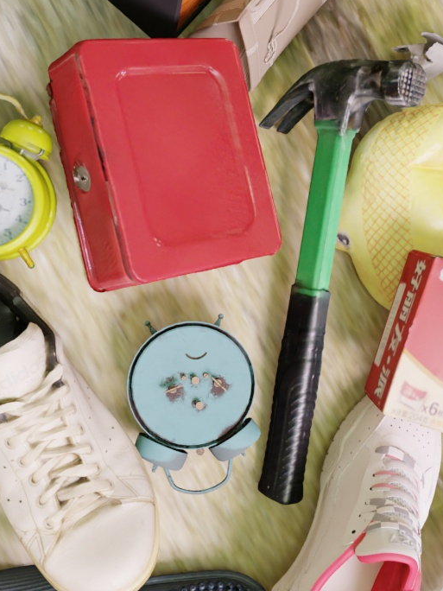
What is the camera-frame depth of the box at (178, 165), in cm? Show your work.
Opposite edges: (133, 38), (184, 275)
Actual size across the view ≈ 16.5 cm
Size in pixels = √((184 − 133)² + (275 − 38)²) = 242 px
Focal length ≈ 790 px
Depth = focal length × actual size ÷ size in pixels = 790 × 16.5 ÷ 242 = 53.9 cm
